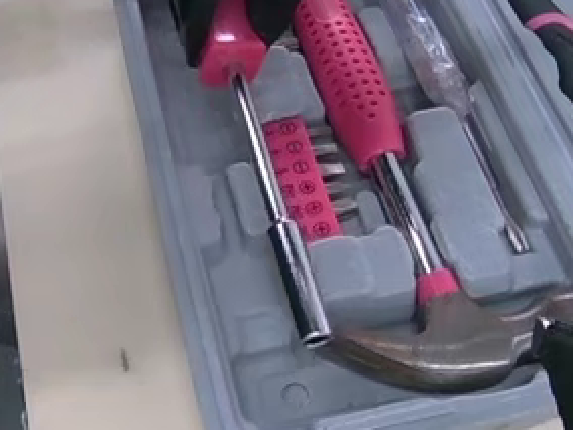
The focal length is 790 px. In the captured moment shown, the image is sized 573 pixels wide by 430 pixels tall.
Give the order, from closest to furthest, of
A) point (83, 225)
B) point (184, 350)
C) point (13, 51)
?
point (184, 350) < point (83, 225) < point (13, 51)

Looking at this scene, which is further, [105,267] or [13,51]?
[13,51]

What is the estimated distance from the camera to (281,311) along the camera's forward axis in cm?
23.3

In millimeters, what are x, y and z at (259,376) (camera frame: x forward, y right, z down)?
(224, -8, 46)

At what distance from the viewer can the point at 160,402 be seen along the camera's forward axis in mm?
227

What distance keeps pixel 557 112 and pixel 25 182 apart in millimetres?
177

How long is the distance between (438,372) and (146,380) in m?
0.083

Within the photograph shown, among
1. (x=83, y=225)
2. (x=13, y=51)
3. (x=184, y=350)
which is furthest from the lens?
(x=13, y=51)

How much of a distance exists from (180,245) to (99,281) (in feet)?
0.105

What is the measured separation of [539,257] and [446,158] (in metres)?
0.042

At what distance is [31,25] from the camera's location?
310 mm

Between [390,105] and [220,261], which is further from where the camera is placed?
[390,105]

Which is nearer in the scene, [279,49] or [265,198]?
[265,198]

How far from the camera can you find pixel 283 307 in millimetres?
233

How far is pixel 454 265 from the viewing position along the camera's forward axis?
0.239m

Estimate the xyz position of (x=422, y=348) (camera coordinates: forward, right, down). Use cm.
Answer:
(22.0, 3.6, 3.6)

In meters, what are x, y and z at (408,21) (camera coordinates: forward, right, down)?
(0.291, 0.042, -0.068)

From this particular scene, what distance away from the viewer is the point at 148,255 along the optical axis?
0.254 m

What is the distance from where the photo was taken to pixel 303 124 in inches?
10.34

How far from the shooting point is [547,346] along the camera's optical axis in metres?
0.101

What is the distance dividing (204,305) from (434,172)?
0.084m

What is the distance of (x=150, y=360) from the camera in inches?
9.23

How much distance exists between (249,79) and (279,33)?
2.1 cm
